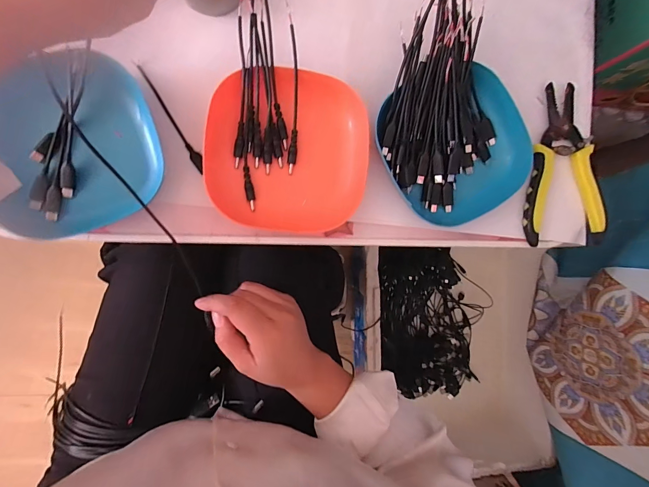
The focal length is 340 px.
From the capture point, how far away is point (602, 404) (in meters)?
0.58

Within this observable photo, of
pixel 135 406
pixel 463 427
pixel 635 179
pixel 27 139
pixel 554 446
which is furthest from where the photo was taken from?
pixel 463 427

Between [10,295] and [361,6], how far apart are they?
0.97m

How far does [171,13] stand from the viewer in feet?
0.99

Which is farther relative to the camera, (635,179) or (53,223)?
(635,179)

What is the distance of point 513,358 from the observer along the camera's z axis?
2.683 feet

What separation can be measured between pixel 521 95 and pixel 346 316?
61.8 centimetres

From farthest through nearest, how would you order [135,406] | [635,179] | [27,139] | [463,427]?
1. [463,427]
2. [635,179]
3. [135,406]
4. [27,139]

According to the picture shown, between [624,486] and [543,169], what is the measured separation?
56.6 cm

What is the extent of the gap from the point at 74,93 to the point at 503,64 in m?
0.41

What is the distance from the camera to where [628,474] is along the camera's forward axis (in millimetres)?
538

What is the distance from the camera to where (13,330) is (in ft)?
2.67

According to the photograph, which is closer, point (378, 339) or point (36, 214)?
point (36, 214)

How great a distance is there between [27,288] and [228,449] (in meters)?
0.85

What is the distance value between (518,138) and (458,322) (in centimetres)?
63.3

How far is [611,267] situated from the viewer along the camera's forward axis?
592mm

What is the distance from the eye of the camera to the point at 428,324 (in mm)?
846

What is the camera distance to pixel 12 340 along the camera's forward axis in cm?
81.0

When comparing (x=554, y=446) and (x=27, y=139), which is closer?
(x=27, y=139)

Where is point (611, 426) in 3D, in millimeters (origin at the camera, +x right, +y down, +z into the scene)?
(477, 305, 567)

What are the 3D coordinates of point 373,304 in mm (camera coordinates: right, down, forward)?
(101, 123, 695)

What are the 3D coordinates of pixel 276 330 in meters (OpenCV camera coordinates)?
(-0.043, 0.078, 0.306)

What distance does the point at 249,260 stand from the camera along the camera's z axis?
0.72m
